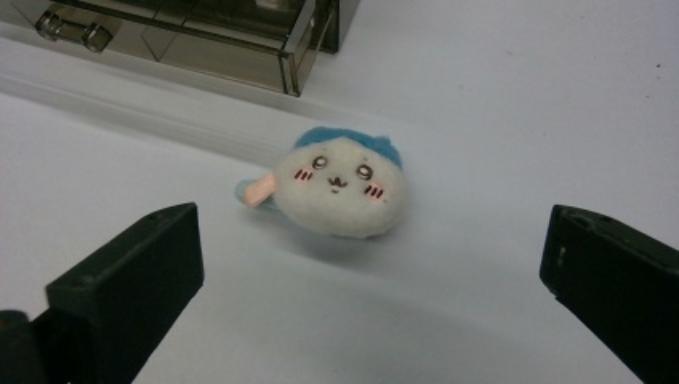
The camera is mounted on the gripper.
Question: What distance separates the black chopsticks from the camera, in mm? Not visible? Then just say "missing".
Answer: missing

